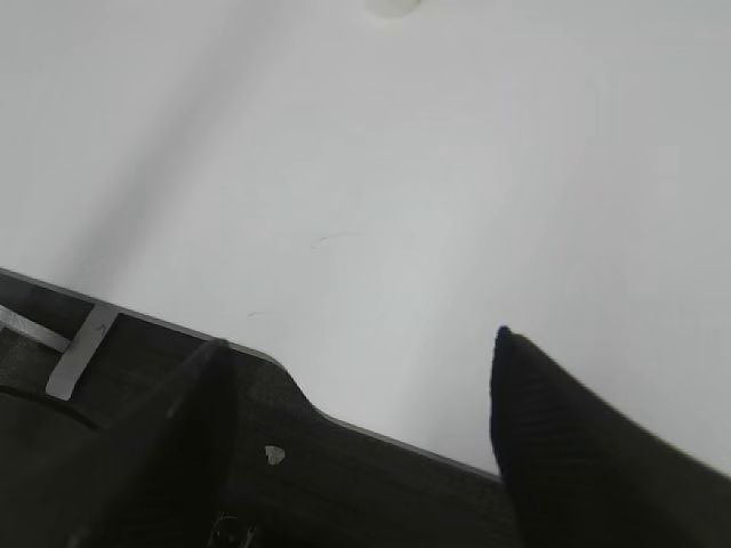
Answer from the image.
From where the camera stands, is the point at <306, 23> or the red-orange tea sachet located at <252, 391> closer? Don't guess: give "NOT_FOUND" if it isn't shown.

NOT_FOUND

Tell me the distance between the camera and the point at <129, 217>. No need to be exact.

0.44 m

